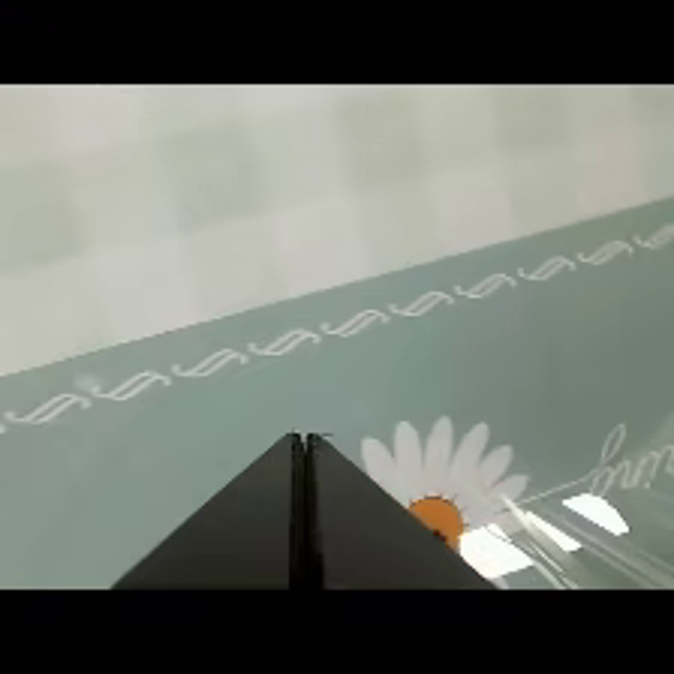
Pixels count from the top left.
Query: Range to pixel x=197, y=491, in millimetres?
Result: About 326 millimetres from the camera.
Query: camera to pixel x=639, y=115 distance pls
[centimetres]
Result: That's 36.4 centimetres.
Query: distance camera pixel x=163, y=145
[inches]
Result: 11.8 inches, roughly.
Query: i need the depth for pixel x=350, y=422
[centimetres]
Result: It's about 34.3 centimetres away.
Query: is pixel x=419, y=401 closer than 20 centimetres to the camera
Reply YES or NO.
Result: NO
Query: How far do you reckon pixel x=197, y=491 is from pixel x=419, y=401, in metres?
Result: Around 0.114 metres.
